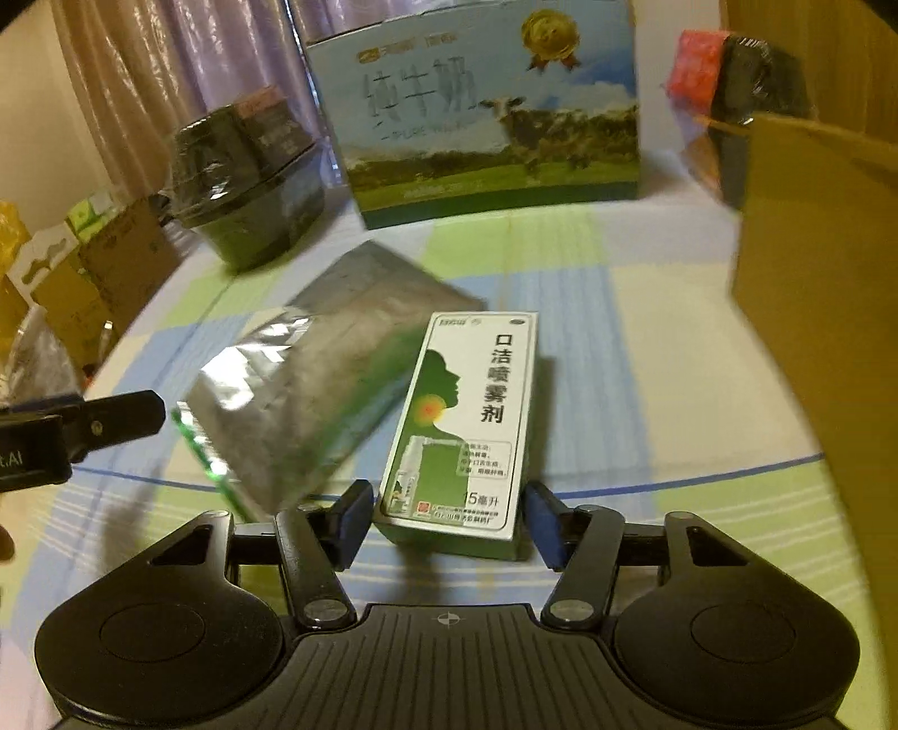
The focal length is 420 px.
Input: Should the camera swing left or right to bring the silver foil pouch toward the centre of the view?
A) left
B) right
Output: A
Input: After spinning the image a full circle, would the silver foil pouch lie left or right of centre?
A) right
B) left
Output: B
